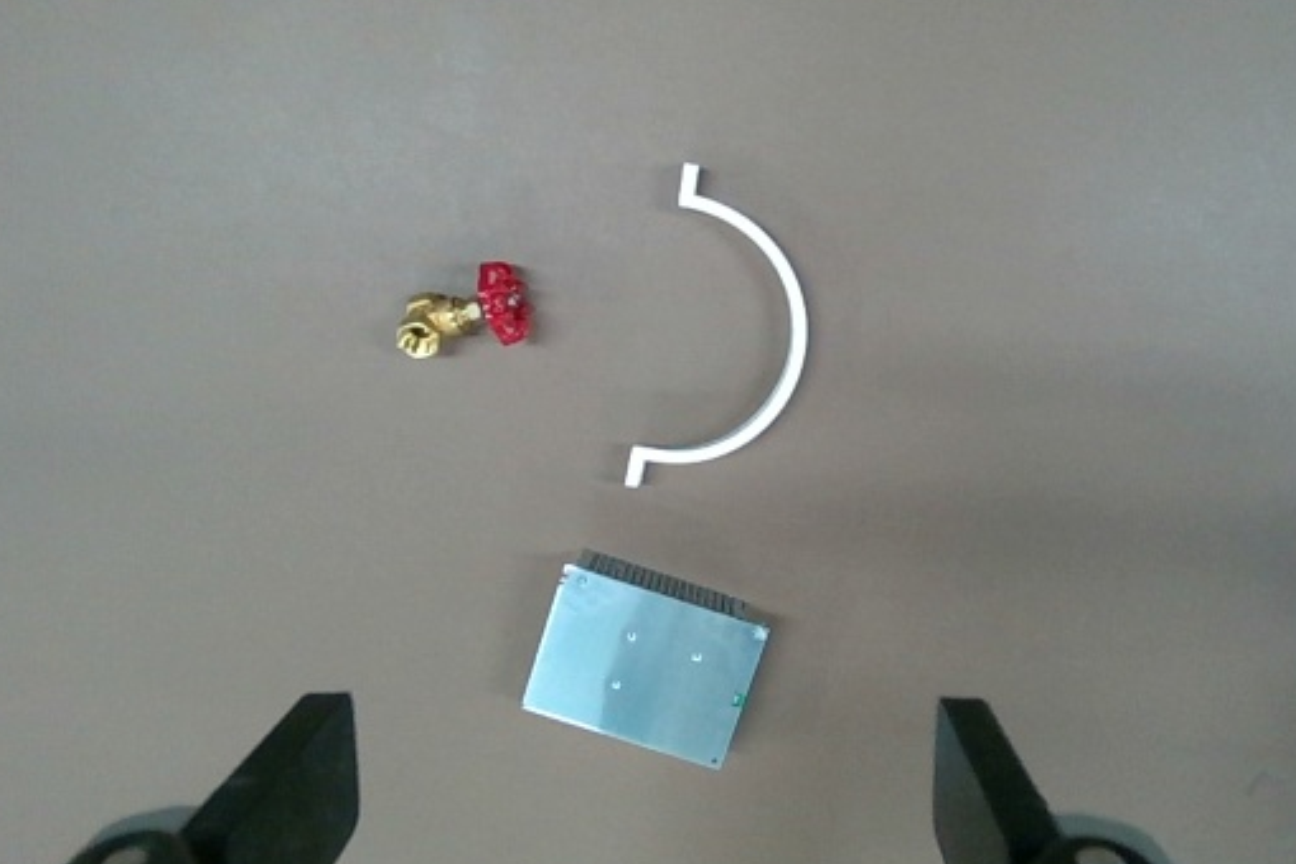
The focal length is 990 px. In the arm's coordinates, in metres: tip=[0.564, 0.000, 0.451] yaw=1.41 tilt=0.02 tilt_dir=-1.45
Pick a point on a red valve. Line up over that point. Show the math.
Red valve: pixel (504, 298)
Going straight down, the gripper lands at: (703, 411)
Gap right in the picture ≈ -0.113 m
Gap up in the picture ≈ 0.072 m
Picture right, in the arm's axes = (cos(yaw), sin(yaw)) = (cos(1.41), sin(1.41)) = (0.160, 0.987)
Picture up, in the arm's axes = (-sin(yaw), cos(yaw)) = (-0.987, 0.160)
Move = gap right × picture right + gap up × picture up = -0.113 × (0.160, 0.987) + 0.072 × (-0.987, 0.160) = (-0.089, -0.100) m
Goal = tip + move = (0.564, 0.000) + (-0.089, -0.100) = (0.475, -0.100) m
Length of the move = √((-0.089)² + (-0.100)²) = 0.134 m
Lined up before the move (within 0.02 m)? 0.134 ≥ 0.02, so no
